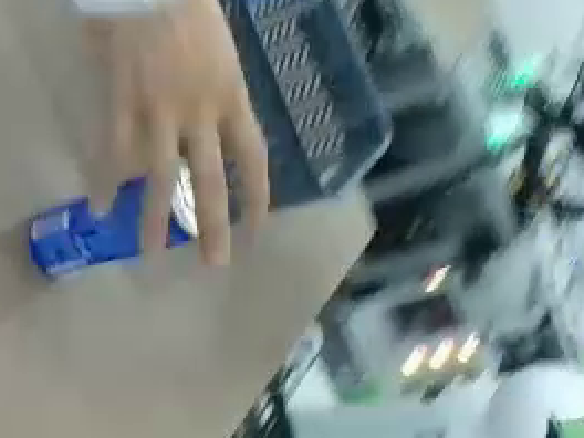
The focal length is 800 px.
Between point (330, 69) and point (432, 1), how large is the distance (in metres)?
1.92

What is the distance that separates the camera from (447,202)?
115.16 inches

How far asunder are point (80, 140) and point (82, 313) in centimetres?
14.2

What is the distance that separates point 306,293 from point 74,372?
37.7cm

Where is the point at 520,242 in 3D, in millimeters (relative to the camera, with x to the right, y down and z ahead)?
(825, 82, 2802)

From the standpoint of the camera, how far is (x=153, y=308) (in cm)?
65.7

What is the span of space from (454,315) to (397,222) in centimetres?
45.5

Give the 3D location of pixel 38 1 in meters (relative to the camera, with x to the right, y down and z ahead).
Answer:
(-0.209, -0.180, 0.621)

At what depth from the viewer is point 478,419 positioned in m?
0.88

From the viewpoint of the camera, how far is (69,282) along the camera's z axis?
1.902 feet

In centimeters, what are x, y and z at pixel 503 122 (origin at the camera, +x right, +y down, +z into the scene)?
(77.3, -35.5, 284.9)

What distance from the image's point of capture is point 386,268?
303.1 cm

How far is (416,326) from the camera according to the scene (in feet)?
10.63

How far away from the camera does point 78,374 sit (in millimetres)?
561

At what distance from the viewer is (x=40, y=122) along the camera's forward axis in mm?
594

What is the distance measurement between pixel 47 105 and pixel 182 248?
18.6cm

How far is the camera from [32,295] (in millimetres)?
542

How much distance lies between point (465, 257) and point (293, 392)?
2.07m
